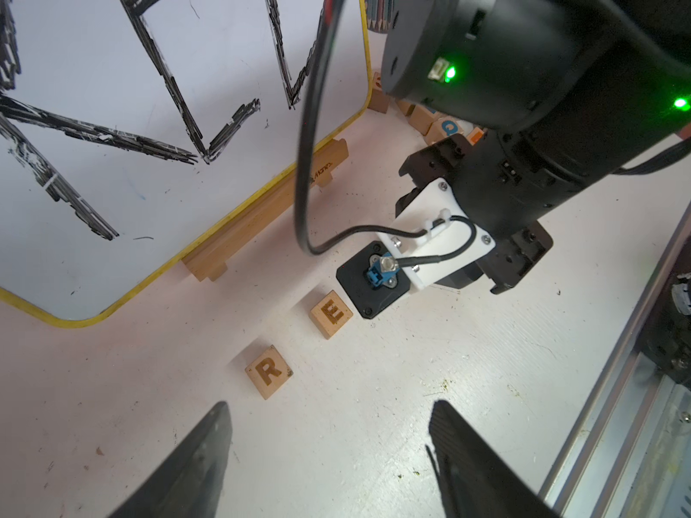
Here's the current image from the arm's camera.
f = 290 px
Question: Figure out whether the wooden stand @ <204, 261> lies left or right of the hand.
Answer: Left

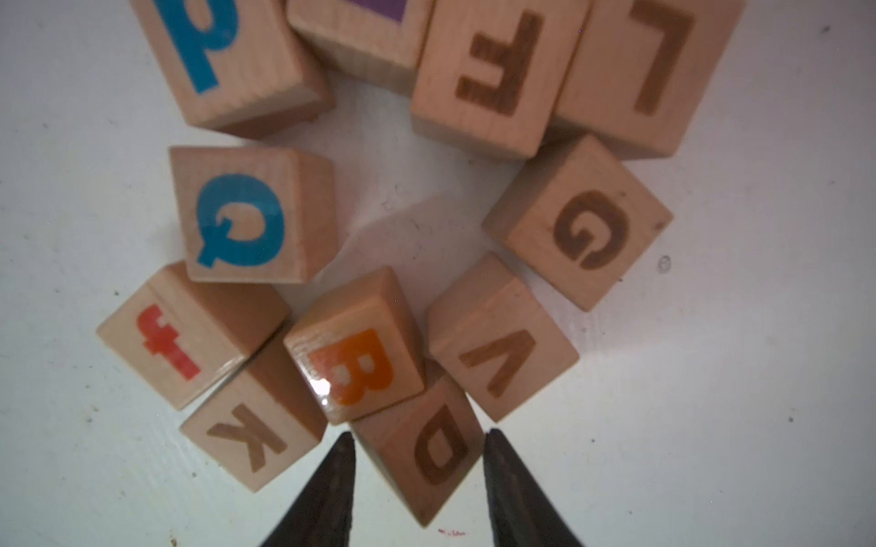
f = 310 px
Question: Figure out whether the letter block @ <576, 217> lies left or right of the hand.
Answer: Right

